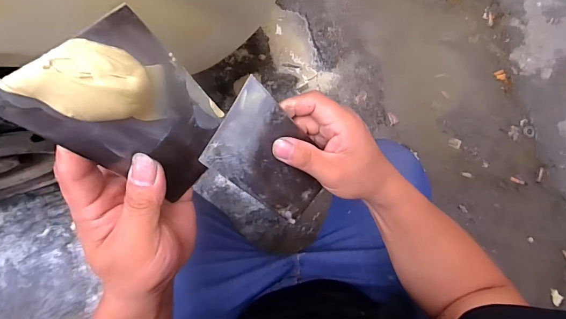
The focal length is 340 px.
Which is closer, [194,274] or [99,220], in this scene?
[99,220]

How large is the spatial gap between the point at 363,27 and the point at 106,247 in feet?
3.00

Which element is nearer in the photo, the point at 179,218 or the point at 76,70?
the point at 76,70

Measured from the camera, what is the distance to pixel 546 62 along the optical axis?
0.93 metres

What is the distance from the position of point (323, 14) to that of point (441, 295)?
0.81 m

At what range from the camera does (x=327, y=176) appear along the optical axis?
292 mm

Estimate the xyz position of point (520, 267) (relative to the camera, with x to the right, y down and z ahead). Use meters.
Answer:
(0.663, 0.301, 0.906)

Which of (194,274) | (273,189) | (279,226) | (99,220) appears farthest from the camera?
(279,226)

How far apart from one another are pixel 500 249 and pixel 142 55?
1050 millimetres

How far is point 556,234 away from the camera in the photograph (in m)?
0.91

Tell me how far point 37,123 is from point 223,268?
1.312ft

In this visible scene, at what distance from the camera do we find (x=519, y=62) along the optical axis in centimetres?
94.9

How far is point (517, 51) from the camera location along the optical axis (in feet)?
3.13

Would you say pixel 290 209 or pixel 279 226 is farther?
pixel 279 226

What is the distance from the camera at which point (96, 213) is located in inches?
8.65

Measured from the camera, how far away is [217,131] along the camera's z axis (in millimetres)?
258

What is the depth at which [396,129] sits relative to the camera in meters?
0.96

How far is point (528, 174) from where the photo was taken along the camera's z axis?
0.92m

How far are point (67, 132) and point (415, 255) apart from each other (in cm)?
31.7

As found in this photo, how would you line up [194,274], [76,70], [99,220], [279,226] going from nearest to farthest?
1. [76,70]
2. [99,220]
3. [194,274]
4. [279,226]

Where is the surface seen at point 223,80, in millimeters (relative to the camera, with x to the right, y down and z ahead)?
(-156, -210, 926)

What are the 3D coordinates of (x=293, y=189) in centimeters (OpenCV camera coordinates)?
(1.1, 2.8, 32.4)

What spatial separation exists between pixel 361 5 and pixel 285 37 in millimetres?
239
